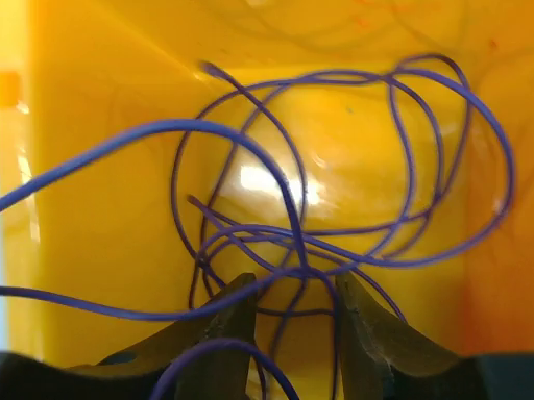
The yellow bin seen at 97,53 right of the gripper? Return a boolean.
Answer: false
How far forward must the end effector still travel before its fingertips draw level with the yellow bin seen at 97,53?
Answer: The yellow bin seen at 97,53: 0.9 centimetres.
